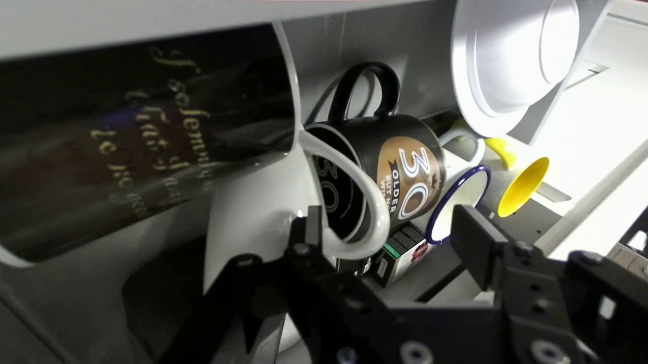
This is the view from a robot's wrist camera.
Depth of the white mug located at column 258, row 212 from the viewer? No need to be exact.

Maybe 17 cm.

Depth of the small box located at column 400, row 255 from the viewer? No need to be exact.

Maybe 46 cm.

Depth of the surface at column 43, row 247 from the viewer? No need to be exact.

Maybe 10 cm.

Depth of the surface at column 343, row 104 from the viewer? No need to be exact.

Maybe 24 cm.

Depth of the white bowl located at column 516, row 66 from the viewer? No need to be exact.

Maybe 28 cm.

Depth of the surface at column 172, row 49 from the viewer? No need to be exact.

Maybe 10 cm.

